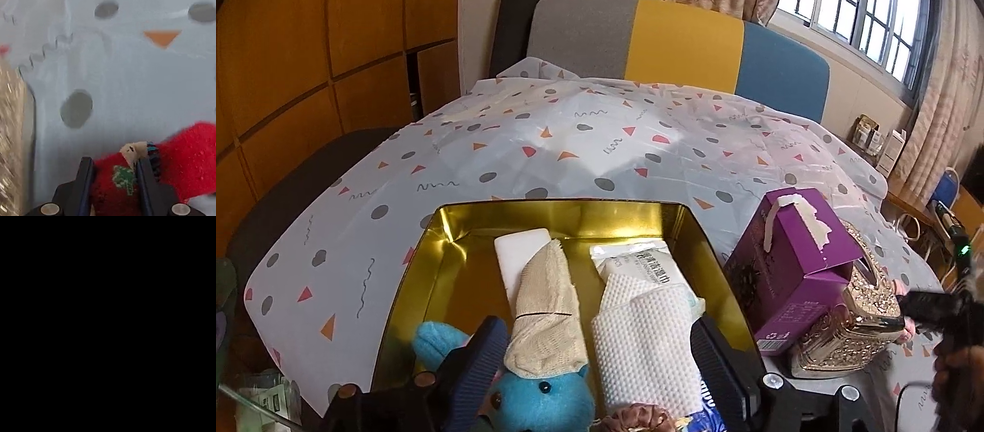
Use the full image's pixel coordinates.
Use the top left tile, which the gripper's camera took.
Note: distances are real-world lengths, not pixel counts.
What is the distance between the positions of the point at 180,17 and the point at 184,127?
4.33 inches

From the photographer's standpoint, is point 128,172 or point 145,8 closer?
point 128,172

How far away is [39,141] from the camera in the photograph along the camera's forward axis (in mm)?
188

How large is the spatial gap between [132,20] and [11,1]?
213 millimetres

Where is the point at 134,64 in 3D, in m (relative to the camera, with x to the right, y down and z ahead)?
(0.022, -0.036, 0.194)

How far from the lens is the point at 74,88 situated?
0.201 metres

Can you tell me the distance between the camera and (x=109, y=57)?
206 mm

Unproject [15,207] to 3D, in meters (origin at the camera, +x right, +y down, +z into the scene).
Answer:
(-0.059, 0.064, 0.134)

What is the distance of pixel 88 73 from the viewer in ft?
0.670

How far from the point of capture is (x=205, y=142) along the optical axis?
10.8 cm

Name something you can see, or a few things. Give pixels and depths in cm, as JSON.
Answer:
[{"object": "red fleecy sock", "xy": [181, 162], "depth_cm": 10.8}]

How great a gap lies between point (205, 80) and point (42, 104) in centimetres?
13.8

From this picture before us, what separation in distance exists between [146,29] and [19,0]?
8.23 inches

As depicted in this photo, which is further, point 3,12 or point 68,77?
point 3,12

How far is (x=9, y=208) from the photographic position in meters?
0.128

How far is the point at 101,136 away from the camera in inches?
6.84

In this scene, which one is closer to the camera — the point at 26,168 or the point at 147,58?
the point at 26,168

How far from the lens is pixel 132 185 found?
0.332 feet
